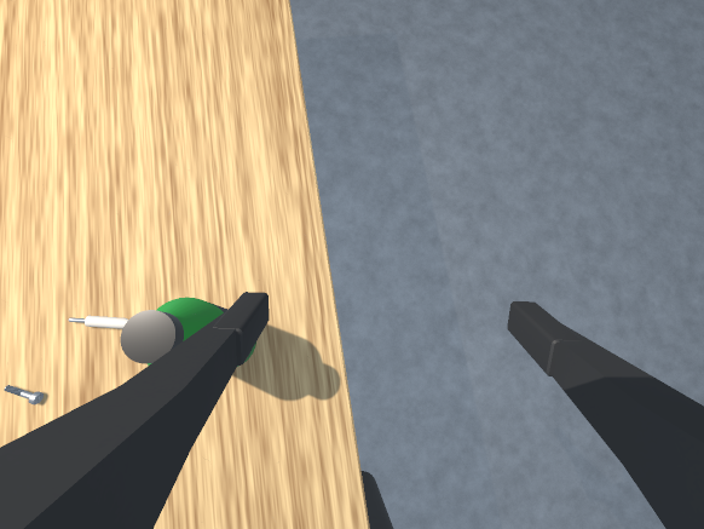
In the camera picture, the jaws need to travel toward the bottle by going down.
Aligning the claw with the spot at (160, 525) in the tool frame takes 19.6 cm to the left and 28.1 cm down.
The along-axis distance from the fingertips to the plug works out to 22.6 cm.
Distance from the claw tips to the bolt is estimated at 41.5 cm.
